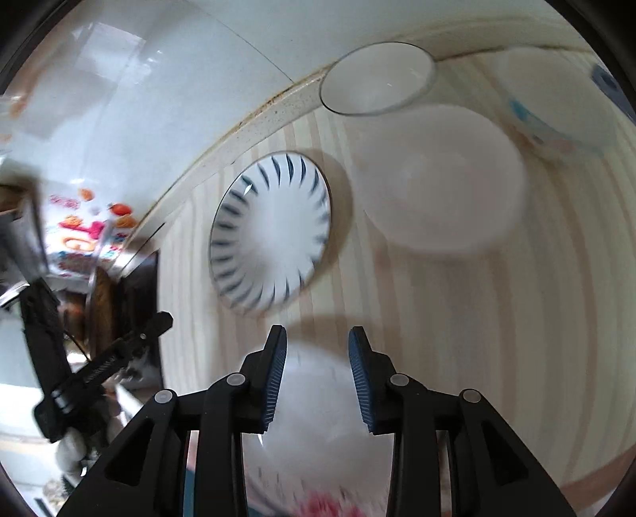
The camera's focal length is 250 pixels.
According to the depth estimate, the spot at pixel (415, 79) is 19.2cm from the camera.
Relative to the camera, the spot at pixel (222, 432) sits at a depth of 5.0cm.
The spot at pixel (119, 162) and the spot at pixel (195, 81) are 20.1cm apart.
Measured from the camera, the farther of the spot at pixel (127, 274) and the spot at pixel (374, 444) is the spot at pixel (127, 274).
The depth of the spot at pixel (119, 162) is 27.0cm.
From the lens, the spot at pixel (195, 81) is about 19.1cm away.
